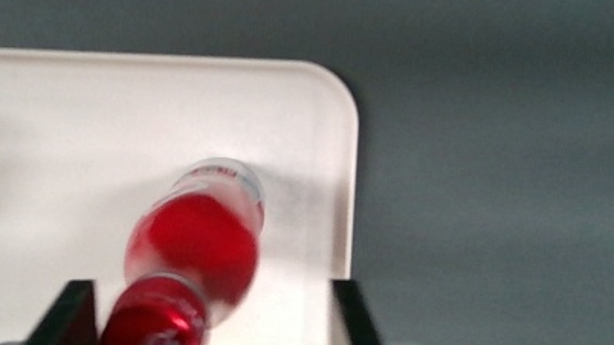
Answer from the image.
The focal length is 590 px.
In this image, the tray at (37, 154) sits on the gripper's left.
In this image, the red cap at (151, 339) sits on the gripper's left.
The bottle at (193, 248) lies roughly 4.1 cm from the fingertips.
